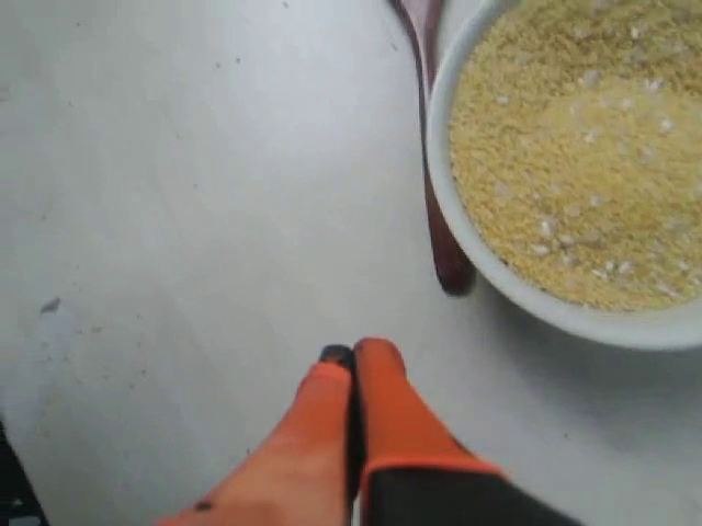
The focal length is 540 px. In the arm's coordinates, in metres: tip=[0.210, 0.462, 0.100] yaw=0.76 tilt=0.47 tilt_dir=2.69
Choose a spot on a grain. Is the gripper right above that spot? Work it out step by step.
Grain: pixel (576, 163)
Going straight down, the gripper lands at: (392, 343)
Offset right in the image ≈ 0.061 m
Offset up in the image ≈ 0.065 m
Image right, in the arm's axes = (cos(yaw), sin(yaw)) = (cos(0.76), sin(0.76)) = (0.725, 0.689)
Image up, in the arm's axes = (-sin(yaw), cos(yaw)) = (-0.689, 0.725)
Move = offset right * image right + offset up * image up = 0.061 * (0.725, 0.689) + 0.065 * (-0.689, 0.725) = (-0.001, 0.089) m
New position = tip + move = (0.210, 0.462) + (-0.001, 0.089) = (0.209, 0.551) m
Distance to move = sqrt((-0.001)^2 + 0.089^2) = 0.089 m
Lined up (within 0.02 m)? 0.089 >= 0.02, so no
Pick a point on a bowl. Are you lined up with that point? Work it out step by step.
Bowl: pixel (669, 329)
Going straight down, the gripper lands at: (392, 343)
Offset right in the image ≈ 0.085 m
Offset up in the image ≈ 0.013 m
Image right, in the arm's axes = (cos(yaw), sin(yaw)) = (cos(0.76), sin(0.76)) = (0.725, 0.689)
Image up, in the arm's axes = (-sin(yaw), cos(yaw)) = (-0.689, 0.725)
Move = offset right * image right + offset up * image up = 0.085 * (0.725, 0.689) + 0.013 * (-0.689, 0.725) = (0.053, 0.068) m
New position = tip + move = (0.210, 0.462) + (0.053, 0.068) = (0.263, 0.530) m
Distance to move = sqrt(0.053^2 + 0.068^2) = 0.086 m
Lined up (within 0.02 m)? 0.086 >= 0.02, so no
